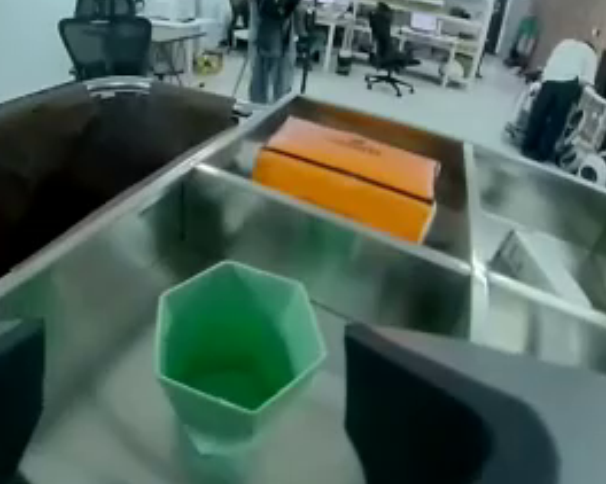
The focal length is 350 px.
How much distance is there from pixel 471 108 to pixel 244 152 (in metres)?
4.341

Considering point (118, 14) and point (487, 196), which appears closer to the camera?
point (487, 196)

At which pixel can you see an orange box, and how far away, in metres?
(354, 175), 0.286 metres

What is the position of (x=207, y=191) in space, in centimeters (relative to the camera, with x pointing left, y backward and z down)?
(7.2, -25.5, -3.8)

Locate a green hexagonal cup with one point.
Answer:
(239, 349)

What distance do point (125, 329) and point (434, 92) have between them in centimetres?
472.7

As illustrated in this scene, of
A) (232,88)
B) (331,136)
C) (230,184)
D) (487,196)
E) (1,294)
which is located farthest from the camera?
(232,88)

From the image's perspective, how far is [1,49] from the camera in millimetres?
1878

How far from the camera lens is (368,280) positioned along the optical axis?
0.243 m

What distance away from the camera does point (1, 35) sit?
5.952 ft

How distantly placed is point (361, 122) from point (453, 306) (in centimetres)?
25.0

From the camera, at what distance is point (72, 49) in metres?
1.373

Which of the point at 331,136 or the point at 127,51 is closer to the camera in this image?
the point at 331,136

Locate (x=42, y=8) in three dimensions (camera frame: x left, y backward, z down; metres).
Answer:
(2.260, -2.017, -2.082)

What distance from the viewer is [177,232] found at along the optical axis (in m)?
0.279

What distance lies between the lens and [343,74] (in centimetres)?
427.7

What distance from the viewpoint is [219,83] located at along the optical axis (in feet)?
11.081

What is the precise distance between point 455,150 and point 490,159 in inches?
2.11

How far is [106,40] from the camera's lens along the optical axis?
53.35 inches
